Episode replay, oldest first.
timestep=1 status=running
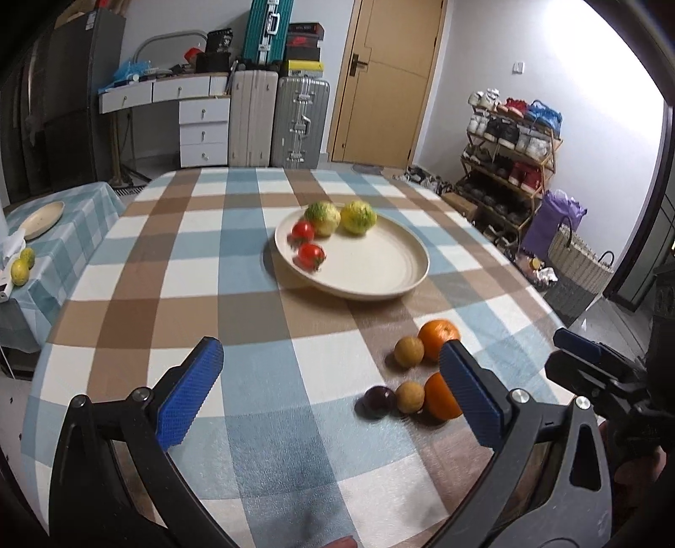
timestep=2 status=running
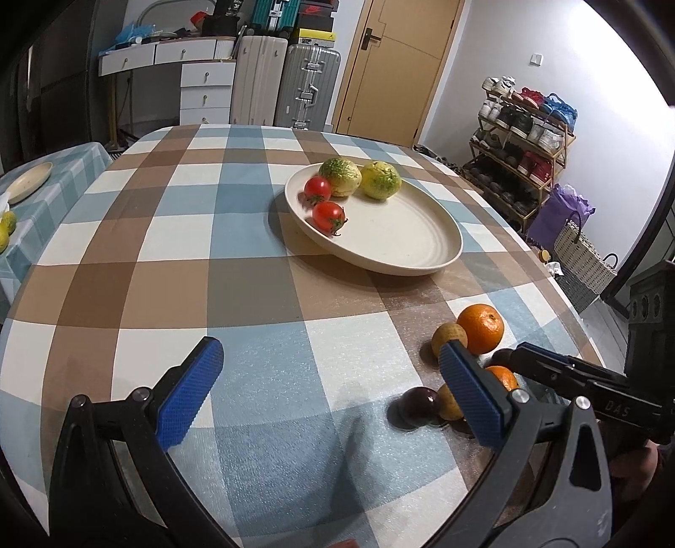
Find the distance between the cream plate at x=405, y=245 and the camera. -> 26.5 centimetres
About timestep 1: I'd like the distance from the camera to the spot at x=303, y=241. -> 32.7 centimetres
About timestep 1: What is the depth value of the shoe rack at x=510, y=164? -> 132.2 centimetres
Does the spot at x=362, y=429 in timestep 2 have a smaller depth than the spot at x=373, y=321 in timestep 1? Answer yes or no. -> Yes
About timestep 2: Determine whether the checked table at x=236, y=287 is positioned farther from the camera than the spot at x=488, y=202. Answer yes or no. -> No
